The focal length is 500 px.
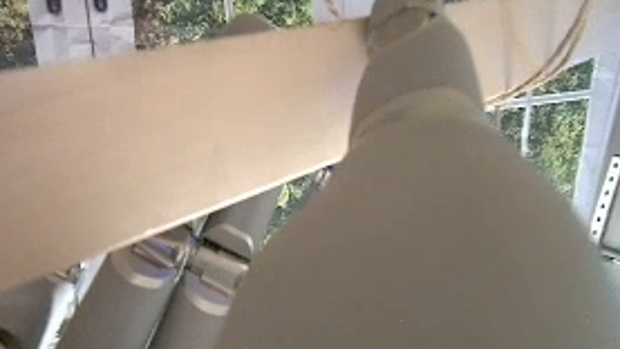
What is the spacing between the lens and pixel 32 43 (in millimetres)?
485

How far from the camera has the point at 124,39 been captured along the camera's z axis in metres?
0.535

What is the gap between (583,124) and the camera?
0.991 metres

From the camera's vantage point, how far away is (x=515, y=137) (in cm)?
91.7

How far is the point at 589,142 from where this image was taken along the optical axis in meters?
1.007

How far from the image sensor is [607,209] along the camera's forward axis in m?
2.083
